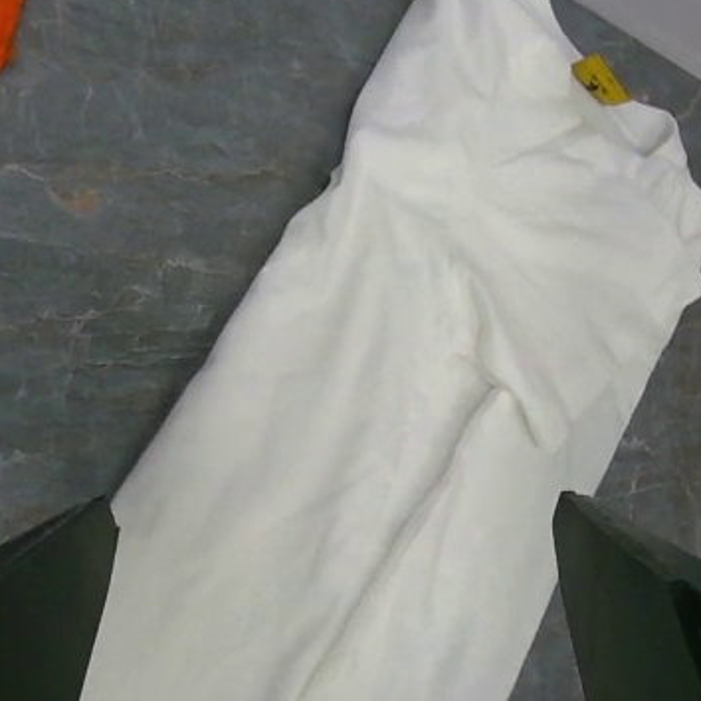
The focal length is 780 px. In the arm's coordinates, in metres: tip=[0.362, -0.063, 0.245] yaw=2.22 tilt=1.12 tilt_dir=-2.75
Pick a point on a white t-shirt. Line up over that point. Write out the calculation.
White t-shirt: pixel (430, 438)
Where the gripper would land: (104, 539)
Error right in the picture ≈ 0.172 m
Error up in the picture ≈ 0.056 m
Picture right, in the arm's axes = (cos(yaw), sin(yaw)) = (cos(2.22), sin(2.22)) = (-0.605, 0.797)
Picture up, in the arm's axes = (-sin(yaw), cos(yaw)) = (-0.797, -0.605)
Move = error right × picture right + error up × picture up = 0.172 × (-0.605, 0.797) + 0.056 × (-0.797, -0.605) = (-0.149, 0.103) m
Goal = tip + move = (0.362, -0.063) + (-0.149, 0.103) = (0.213, 0.040) m
Length of the move = √((-0.149)² + 0.103²) = 0.181 m
Lined up before the move (within 0.02 m)? 0.181 ≥ 0.02, so no
